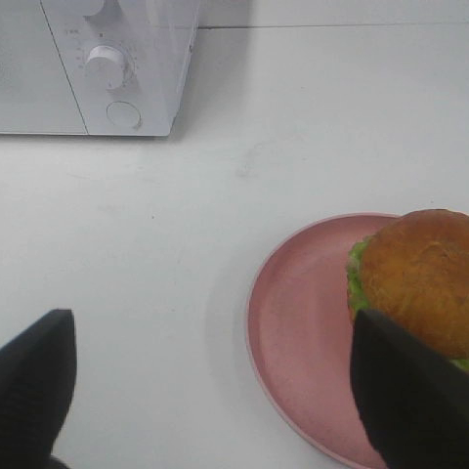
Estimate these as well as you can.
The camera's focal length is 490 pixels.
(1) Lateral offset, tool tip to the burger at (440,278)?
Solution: 13.5 centimeters to the right
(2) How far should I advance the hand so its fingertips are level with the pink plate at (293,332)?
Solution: 22.4 centimeters
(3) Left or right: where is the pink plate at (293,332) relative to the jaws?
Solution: Right
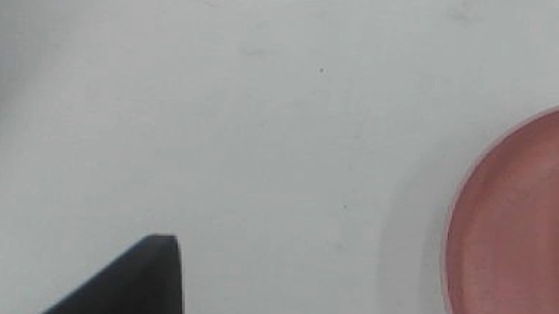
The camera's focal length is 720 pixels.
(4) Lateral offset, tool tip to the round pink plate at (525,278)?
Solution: 7.4 centimeters to the right
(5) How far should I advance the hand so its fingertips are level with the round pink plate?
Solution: 20.7 centimeters
